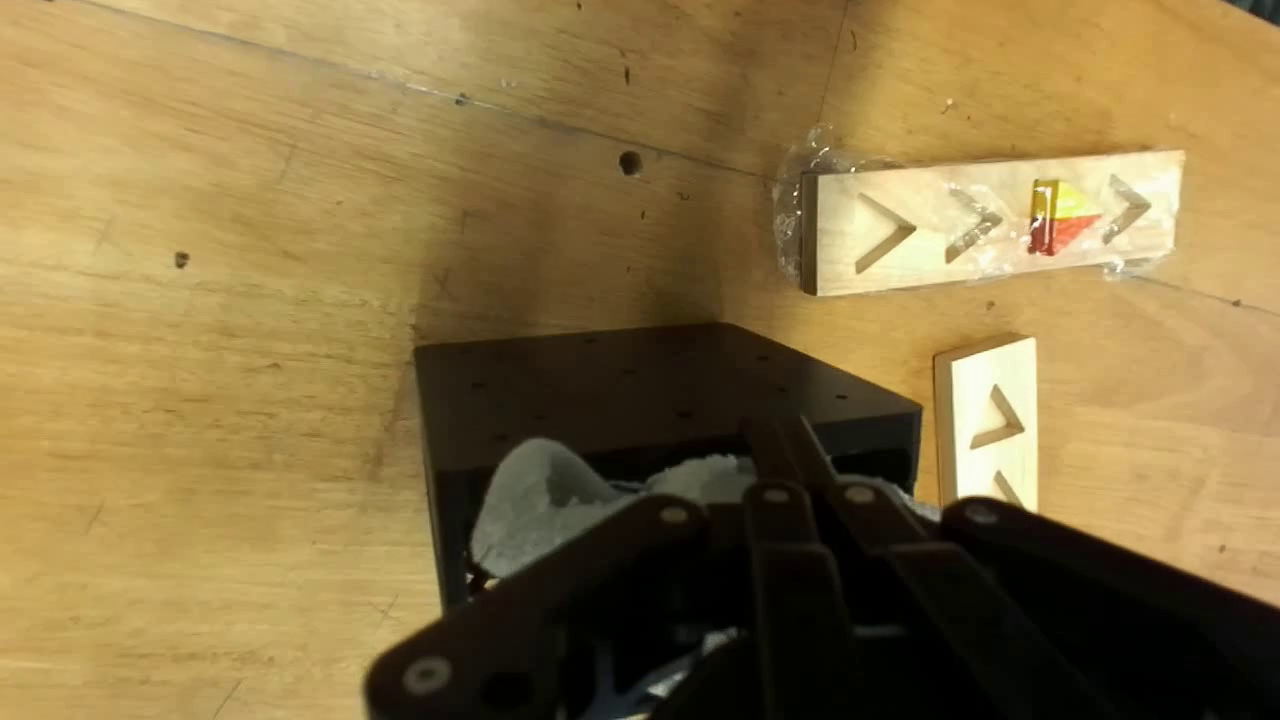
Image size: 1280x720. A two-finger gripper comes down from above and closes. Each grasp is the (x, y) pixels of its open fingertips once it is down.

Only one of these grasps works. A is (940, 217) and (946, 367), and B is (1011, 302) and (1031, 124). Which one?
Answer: B

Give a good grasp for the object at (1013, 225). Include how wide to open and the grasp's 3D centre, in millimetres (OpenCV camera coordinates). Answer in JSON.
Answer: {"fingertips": [[979, 304], [998, 137]], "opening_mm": 79, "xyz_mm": [167, -68, 354]}

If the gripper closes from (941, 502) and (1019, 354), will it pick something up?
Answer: No

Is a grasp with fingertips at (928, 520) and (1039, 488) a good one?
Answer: No

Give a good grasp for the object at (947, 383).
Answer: [[914, 437], [1043, 403]]

